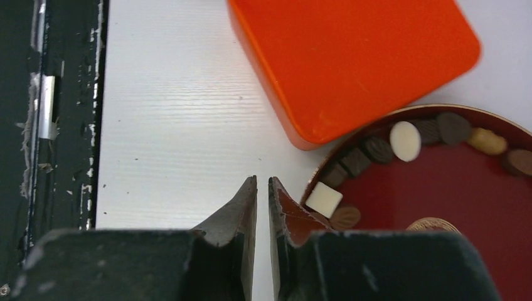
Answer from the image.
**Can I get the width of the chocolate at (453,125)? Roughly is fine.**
33 millimetres.

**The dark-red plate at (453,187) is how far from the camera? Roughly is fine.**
286 millimetres.

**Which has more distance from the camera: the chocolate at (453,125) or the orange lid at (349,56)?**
The chocolate.

